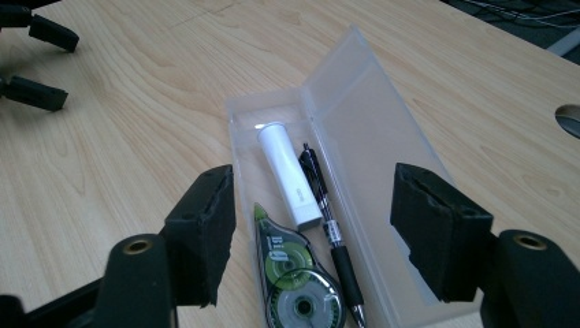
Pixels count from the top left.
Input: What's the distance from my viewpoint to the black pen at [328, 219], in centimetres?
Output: Roughly 21.8 centimetres from the viewpoint.
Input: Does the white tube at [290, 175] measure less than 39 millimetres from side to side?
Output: Yes
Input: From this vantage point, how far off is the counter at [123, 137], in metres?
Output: The camera is 0.270 metres from the counter at [123, 137].
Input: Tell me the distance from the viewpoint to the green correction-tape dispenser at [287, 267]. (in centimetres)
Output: Looks like 19.0 centimetres.
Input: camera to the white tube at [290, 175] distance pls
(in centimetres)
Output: Depth: 22.5 centimetres.
